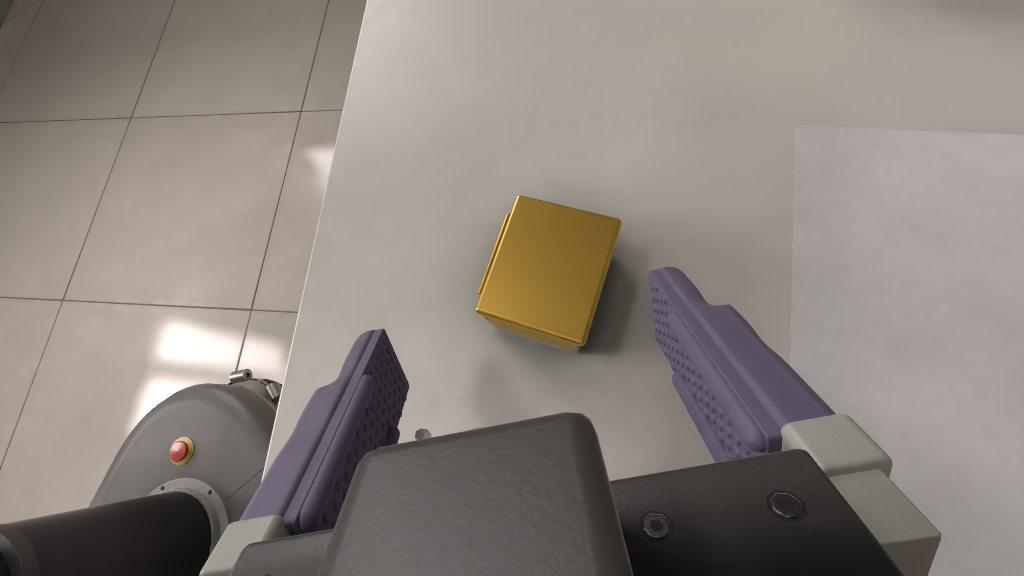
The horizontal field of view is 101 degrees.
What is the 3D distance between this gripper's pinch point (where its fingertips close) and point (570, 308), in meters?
0.029

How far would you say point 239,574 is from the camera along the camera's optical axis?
0.228 ft

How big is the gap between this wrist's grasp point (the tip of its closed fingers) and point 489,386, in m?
0.064

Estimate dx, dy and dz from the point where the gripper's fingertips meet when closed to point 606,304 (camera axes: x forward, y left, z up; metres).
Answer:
(0.055, -0.044, 0.008)

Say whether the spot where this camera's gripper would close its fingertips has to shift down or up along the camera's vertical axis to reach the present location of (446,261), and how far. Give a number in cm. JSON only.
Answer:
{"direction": "up", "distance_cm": 3.0}

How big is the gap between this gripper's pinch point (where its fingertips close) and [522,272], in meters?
0.035

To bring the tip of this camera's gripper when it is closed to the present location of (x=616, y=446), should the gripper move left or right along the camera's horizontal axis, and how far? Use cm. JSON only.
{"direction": "right", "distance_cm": 4.4}

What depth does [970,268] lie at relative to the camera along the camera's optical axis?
192mm

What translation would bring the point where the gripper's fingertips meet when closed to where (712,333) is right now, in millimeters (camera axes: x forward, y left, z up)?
(-49, -48, 5)

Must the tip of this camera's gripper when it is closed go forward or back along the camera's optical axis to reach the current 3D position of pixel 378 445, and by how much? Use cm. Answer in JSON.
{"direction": "back", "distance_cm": 2.7}

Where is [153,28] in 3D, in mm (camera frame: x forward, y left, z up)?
(1473, 1233, 893)

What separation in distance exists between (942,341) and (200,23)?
1985mm

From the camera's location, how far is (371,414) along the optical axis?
13.1cm

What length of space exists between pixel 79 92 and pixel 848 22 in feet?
6.880

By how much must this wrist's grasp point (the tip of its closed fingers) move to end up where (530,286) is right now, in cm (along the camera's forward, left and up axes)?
(2.5, -0.5, 1.7)

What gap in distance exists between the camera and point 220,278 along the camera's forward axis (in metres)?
1.146

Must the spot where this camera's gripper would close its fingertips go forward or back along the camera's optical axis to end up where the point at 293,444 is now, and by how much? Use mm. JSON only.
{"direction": "back", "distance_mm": 48}

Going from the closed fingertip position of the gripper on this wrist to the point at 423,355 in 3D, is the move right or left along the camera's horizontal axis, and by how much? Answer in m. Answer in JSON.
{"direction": "left", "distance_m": 0.049}

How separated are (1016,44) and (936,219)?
11.0cm

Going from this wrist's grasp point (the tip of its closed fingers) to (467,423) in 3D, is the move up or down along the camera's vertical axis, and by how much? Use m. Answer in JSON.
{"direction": "down", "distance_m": 0.049}
